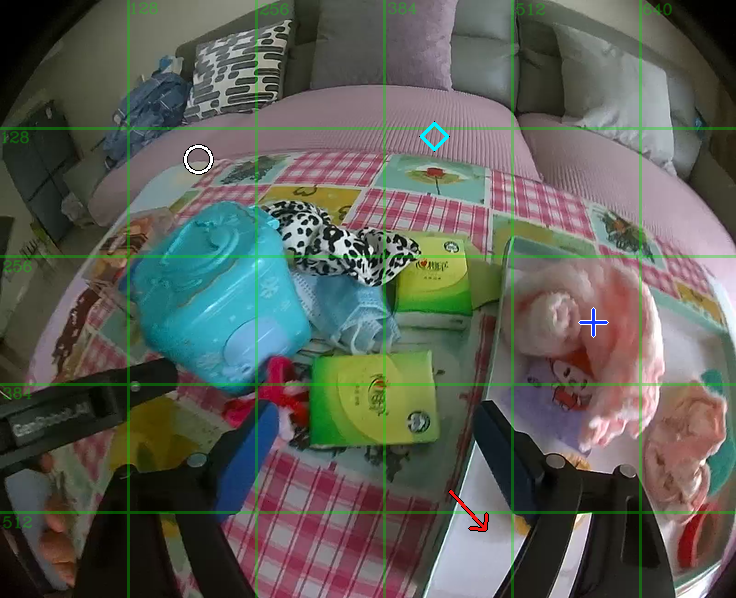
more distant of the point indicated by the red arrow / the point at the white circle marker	The point at the white circle marker
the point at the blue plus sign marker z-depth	11.4 centimetres
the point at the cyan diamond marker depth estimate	35.1 centimetres
